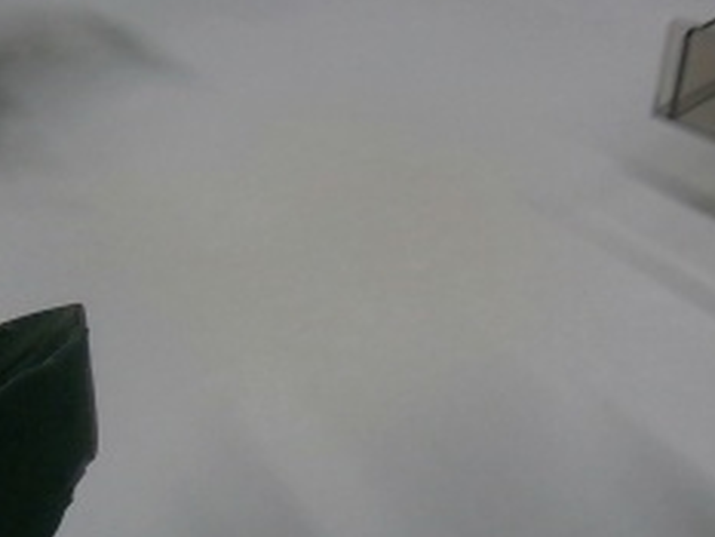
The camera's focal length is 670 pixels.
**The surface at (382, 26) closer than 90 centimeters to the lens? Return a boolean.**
true

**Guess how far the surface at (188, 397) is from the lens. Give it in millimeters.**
It's 181 millimeters away.

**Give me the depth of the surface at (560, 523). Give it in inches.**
About 5.7 inches from the camera.

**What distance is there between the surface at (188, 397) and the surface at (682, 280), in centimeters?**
Roughly 15.0 centimeters in a straight line.

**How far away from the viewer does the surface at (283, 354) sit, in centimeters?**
Approximately 19.2 centimeters.

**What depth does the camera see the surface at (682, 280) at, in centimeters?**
20.3 centimeters.

